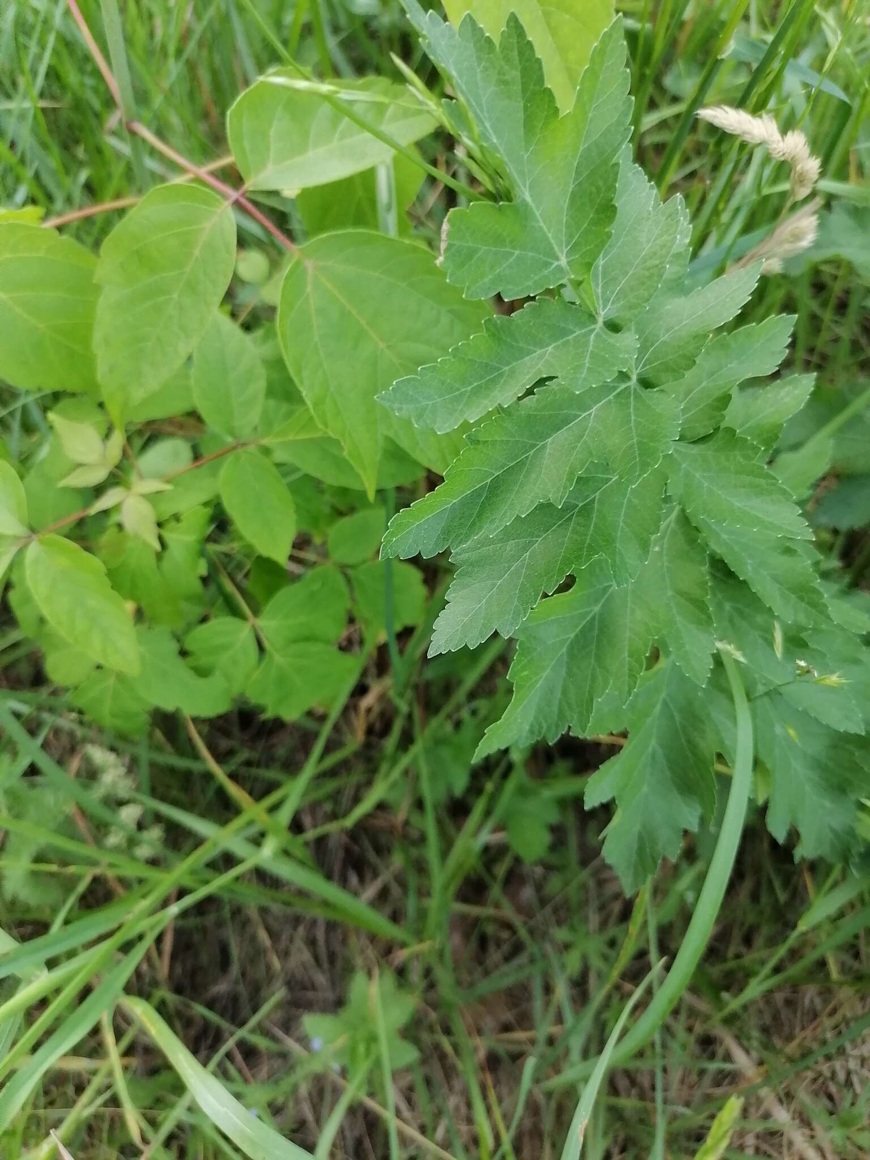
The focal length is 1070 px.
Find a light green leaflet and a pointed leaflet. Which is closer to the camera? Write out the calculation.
Light green leaflet: at (369, 339), depth: about 34.4 cm
Pointed leaflet: at (536, 462), depth: about 27.7 cm
Comparison: 27.7 < 34.4
Closer: pointed leaflet
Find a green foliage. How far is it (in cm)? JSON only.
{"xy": [159, 288], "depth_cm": 33.5}
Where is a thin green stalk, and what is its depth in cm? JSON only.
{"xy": [707, 892], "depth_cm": 32.8}
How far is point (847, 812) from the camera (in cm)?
37.3
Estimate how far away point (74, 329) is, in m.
0.362
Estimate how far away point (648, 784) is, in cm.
36.3
